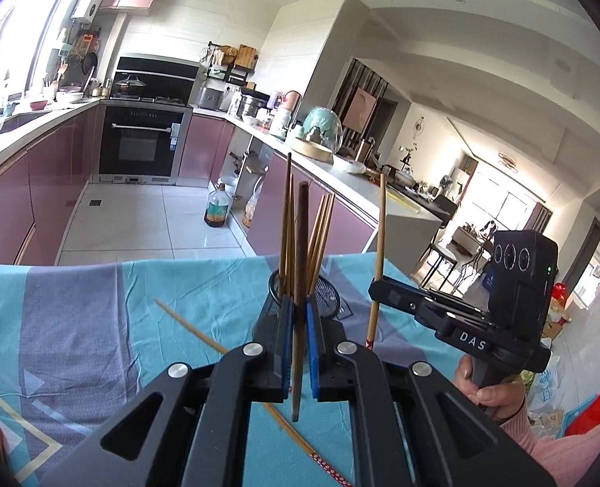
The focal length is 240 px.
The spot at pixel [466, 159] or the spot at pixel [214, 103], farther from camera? spot at pixel [466, 159]
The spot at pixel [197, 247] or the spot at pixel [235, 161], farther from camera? spot at pixel [235, 161]
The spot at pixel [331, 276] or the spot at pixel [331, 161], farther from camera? spot at pixel [331, 161]
